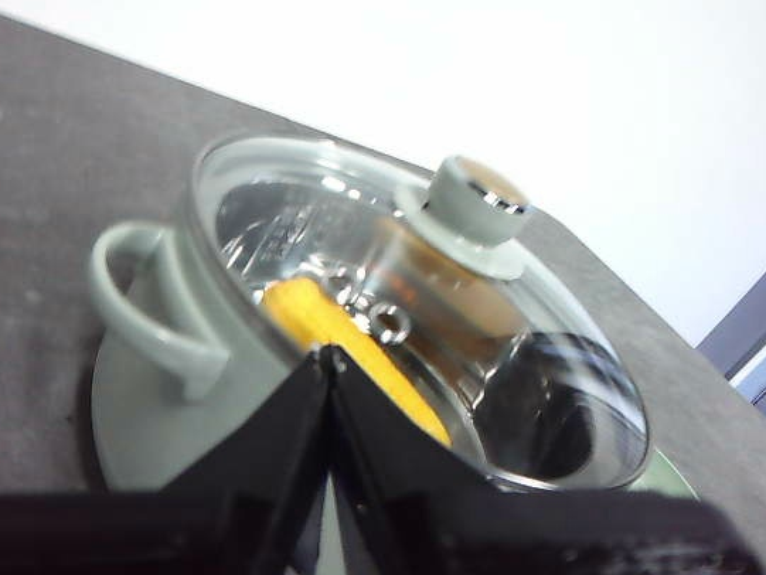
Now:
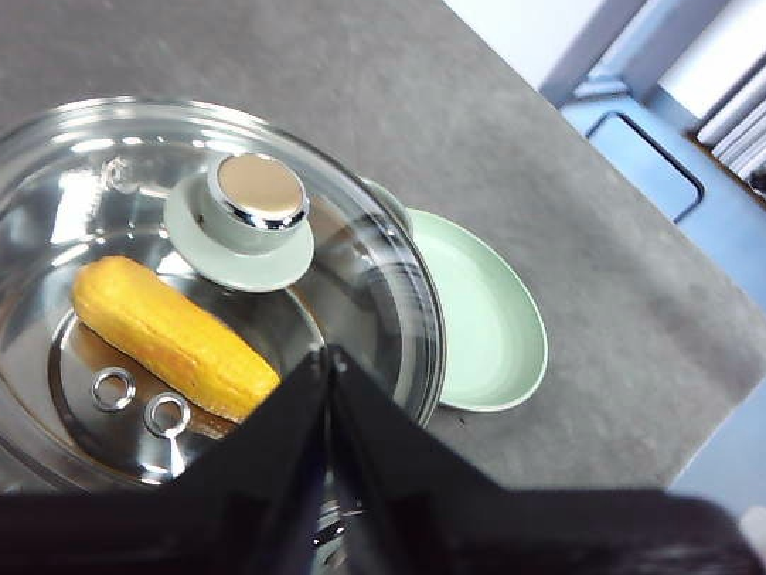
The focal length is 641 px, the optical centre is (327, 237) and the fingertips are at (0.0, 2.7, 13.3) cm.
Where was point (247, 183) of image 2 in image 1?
[480, 172]
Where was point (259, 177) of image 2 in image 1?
[488, 176]
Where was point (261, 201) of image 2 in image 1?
[492, 184]
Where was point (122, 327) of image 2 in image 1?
[303, 334]
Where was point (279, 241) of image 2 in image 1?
[500, 230]
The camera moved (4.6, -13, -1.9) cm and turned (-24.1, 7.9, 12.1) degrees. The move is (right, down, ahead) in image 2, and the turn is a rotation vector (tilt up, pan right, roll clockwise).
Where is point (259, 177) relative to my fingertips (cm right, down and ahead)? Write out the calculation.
Same point in image 1: (488, 176)
Lens distortion: small
Corrected for the turn = (488, 176) rotated by (24.1, -7.9, -12.1) degrees = (364, -148)
Parallax in y = -148 - 177 = -325 px
Pixels from centre = -148 - 237 = -385 px
Depth = (focal length * move down - pixels from centre * move ahead) / parallax = (641 * (-13) - (-385) * (-1.9)) / (-325) = (-8333 - 731.5) / (-325) = -9064.5 / (-325) = 27.9 cm
Right of the camera = (x - centre x) * depth / focal length = (259 - 327) * 27.9 / 641 = -3.0 cm
Down from the camera = (y - centre y) * depth / focal length = (177 - 237) * 27.9 / 641 = -2.6 cm
Offset = (right, down, depth) - fingertips = (-3.0, -2.6, 27.9) - (0.0, 2.7, 13.3) = (-3.0, -5.3, 14.6) cm
If I closed now, would that point be between the fingertips? no
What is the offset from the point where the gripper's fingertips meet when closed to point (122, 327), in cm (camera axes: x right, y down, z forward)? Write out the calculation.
Same point in image 1: (303, 334)
Lens distortion: small
Corrected for the turn = (303, 334) rotated by (24.1, -7.9, -12.1) degrees = (203, 73)
Parallax in y = 73 - 327 = -254 px
Pixels from centre = 73 - 237 = -164 px
Depth = (focal length * move down - pixels from centre * move ahead) / parallax = (641 * (-13) - (-164) * (-1.9)) / (-254) = (-8333 - 311.6) / (-254) = -8644.6 / (-254) = 34.0 cm
Right of the camera = (x - centre x) * depth / focal length = (122 - 327) * 34.0 / 641 = -10.9 cm
Down from the camera = (y - centre y) * depth / focal length = (327 - 237) * 34.0 / 641 = 4.8 cm
Offset = (right, down, depth) - fingertips = (-10.9, 4.8, 34.0) - (0.0, 2.7, 13.3) = (-10.9, 2.1, 20.7) cm
If I closed now, would that point be between the fingertips? no
